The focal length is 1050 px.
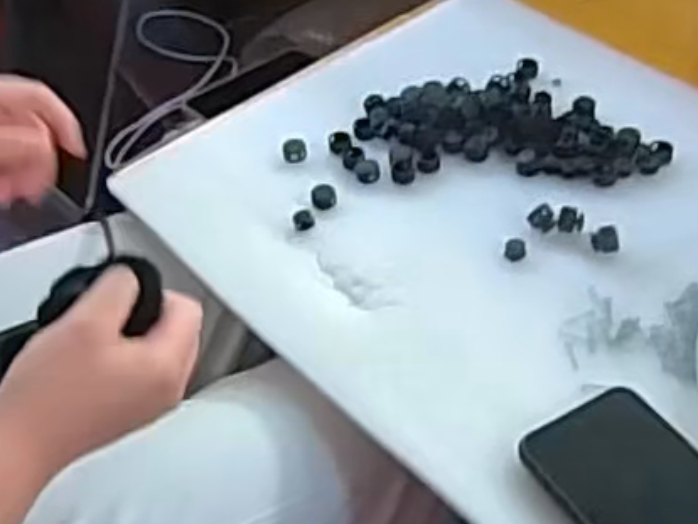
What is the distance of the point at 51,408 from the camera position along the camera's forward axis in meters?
0.48

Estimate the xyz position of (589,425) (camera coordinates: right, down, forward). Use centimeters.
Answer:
(12.7, 8.6, 55.5)

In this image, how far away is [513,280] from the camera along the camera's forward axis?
25.66 inches

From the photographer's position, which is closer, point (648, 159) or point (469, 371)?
point (469, 371)

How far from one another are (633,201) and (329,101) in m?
0.24

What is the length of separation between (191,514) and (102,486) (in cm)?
5.2

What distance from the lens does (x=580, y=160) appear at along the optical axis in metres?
0.71

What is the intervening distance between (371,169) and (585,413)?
9.93 inches

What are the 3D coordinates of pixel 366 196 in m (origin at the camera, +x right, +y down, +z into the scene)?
(0.013, -0.045, 0.723)

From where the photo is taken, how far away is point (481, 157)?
73.4cm

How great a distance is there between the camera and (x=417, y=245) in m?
0.68

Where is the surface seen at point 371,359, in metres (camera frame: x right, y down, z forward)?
(0.014, 0.057, 0.620)

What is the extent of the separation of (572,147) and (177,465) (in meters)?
0.34

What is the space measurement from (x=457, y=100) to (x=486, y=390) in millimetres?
249

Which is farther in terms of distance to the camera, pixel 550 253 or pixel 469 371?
pixel 550 253

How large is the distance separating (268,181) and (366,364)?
0.590 feet

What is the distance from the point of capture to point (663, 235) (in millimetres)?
666

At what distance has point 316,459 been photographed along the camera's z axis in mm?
617

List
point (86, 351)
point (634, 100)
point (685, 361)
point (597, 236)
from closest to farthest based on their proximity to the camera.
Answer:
point (86, 351), point (685, 361), point (597, 236), point (634, 100)

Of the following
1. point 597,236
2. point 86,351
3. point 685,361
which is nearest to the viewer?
point 86,351

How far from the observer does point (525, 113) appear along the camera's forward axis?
74.1 centimetres

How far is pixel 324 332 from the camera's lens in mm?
641
